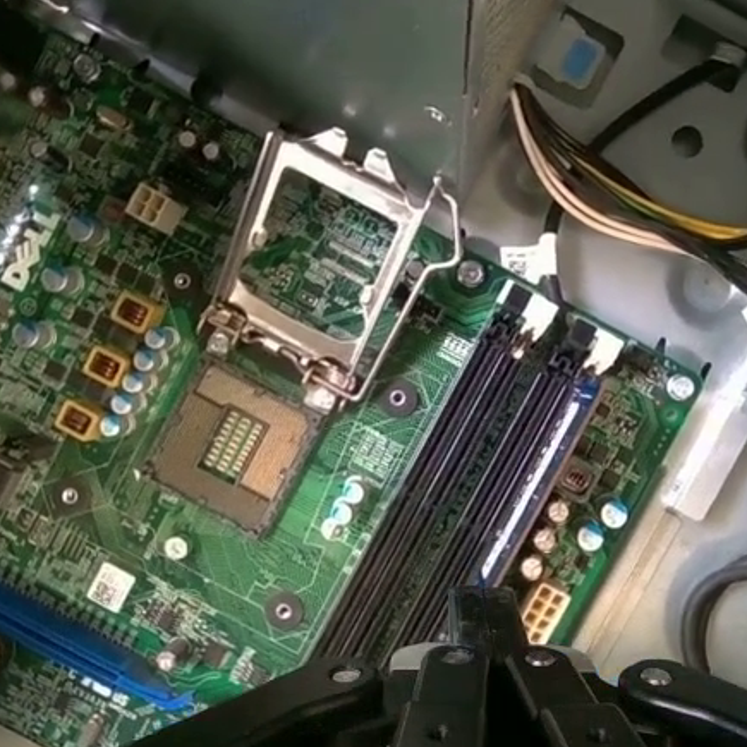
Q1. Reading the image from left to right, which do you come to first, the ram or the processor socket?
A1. the processor socket

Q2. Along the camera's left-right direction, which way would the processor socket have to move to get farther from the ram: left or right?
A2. left

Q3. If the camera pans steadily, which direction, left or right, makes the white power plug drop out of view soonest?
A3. left

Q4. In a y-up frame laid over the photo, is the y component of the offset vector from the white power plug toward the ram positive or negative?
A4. positive

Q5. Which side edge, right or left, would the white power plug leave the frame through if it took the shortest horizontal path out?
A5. right

